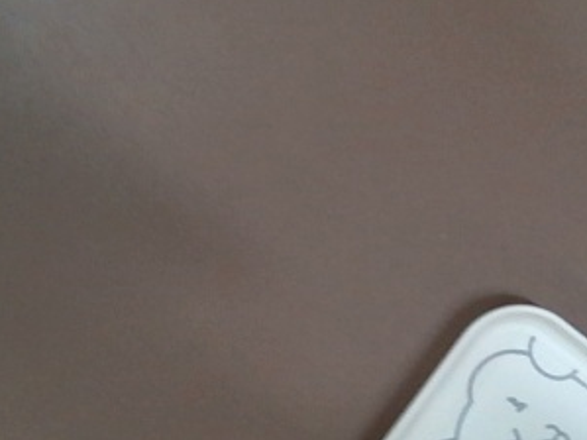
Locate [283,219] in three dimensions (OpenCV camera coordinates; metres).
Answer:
(-0.004, 0.000, 0.353)

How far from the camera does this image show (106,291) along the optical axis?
0.35m

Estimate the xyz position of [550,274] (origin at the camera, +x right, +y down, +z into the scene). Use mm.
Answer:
(123, 26, 354)

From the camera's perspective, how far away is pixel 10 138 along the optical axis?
0.35 metres

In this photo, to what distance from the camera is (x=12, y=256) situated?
1.151 ft

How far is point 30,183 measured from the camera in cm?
35.1

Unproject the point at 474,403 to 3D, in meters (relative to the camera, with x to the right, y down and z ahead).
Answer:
(0.085, 0.086, 0.349)

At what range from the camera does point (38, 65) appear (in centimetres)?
35.2

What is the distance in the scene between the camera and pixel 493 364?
0.35m

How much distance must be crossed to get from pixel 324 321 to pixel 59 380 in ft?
0.40

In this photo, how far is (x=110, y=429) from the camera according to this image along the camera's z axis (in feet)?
1.15

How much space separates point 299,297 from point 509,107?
0.13 meters

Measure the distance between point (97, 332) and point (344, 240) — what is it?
0.391ft

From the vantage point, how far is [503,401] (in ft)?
1.15

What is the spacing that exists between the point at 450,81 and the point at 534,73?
4.1cm

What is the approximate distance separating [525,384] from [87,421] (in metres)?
0.20

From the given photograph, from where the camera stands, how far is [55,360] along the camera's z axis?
1.150ft

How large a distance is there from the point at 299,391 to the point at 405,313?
61 mm
